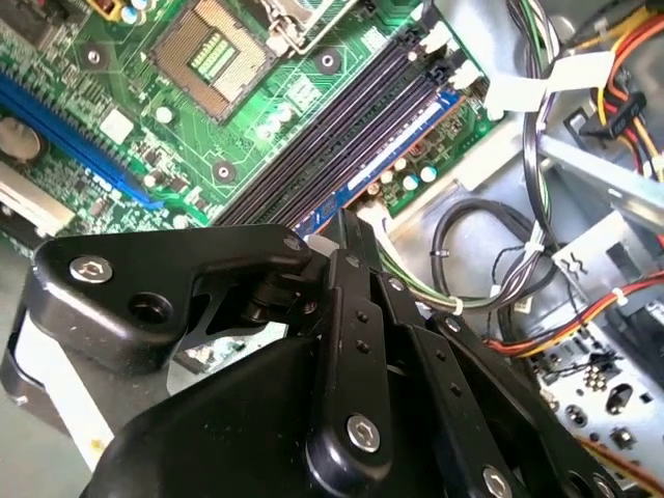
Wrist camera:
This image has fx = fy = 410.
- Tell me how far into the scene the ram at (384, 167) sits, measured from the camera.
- About 17.8 cm from the camera.
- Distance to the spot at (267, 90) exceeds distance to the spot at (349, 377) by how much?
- The spot at (267, 90) is farther by 12.1 cm.
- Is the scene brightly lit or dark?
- Brightly lit
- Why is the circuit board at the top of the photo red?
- It isn't red; it's green.
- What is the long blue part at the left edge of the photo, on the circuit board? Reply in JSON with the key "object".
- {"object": "expansion slot"}
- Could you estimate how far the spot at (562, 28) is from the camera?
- Close to 19.2 cm.
